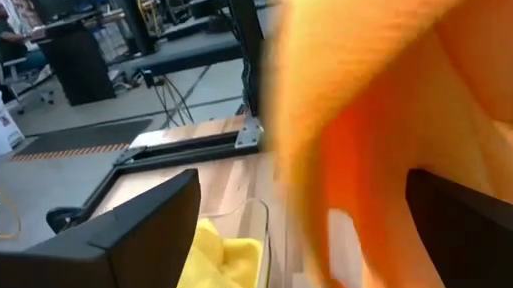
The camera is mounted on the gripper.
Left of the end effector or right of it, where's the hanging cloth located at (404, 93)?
Right.
